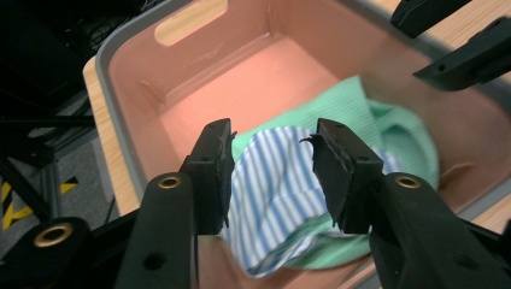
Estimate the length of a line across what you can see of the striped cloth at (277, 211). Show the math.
True size ≈ 9.3 cm
Edges: (252, 139), (293, 257)
Apparent size = √((293 - 252)² + (257 - 139)²) = 125 px
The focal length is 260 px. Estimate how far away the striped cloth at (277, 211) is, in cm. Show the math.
Depth = focal length × true size / apparent size = 260 × 9.3 / 125 = 19.3 cm
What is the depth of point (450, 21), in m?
0.268
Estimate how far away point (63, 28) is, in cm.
141.5
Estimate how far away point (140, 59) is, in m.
0.258
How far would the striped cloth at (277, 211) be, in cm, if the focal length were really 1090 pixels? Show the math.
Depth = focal length × true size / apparent size = 1090 × 9.3 / 125 = 81.1 cm
